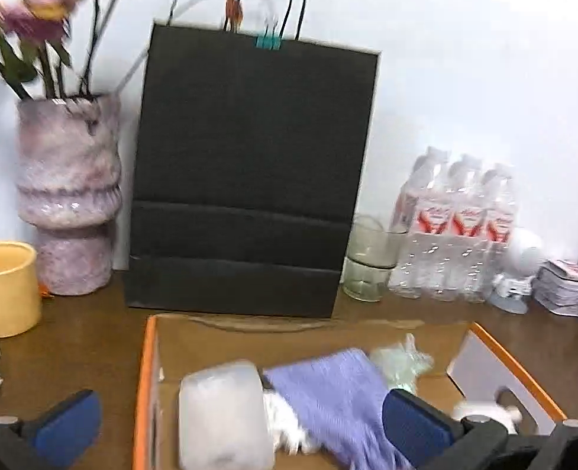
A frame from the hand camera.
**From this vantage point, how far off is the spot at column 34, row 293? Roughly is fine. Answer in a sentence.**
In this image, the depth of the spot at column 34, row 293 is roughly 17 inches.

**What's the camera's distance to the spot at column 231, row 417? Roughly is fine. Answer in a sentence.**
The spot at column 231, row 417 is at a depth of 12 inches.

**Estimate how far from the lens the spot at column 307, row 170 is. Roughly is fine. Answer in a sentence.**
The camera sees the spot at column 307, row 170 at a depth of 20 inches.

